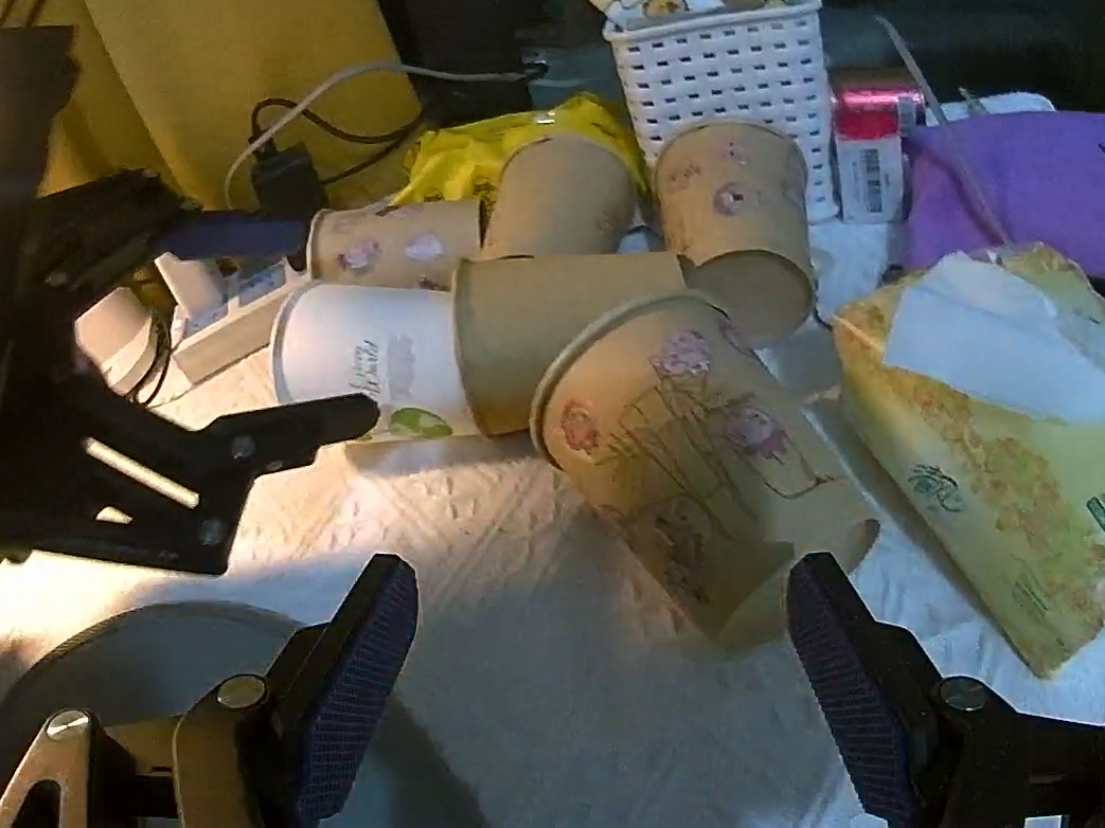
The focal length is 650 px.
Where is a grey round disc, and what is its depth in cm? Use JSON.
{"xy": [112, 682], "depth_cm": 18.8}
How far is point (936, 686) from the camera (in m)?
0.073
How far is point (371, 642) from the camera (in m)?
0.092
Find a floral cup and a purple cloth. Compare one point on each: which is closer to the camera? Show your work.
Floral cup: pixel (695, 460), depth ≈ 15.4 cm
Purple cloth: pixel (1076, 195), depth ≈ 22.4 cm
Depths: 15.4 < 22.4
Closer to the camera: floral cup
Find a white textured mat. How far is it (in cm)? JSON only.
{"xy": [610, 756], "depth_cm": 16.0}
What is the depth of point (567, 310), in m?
0.214
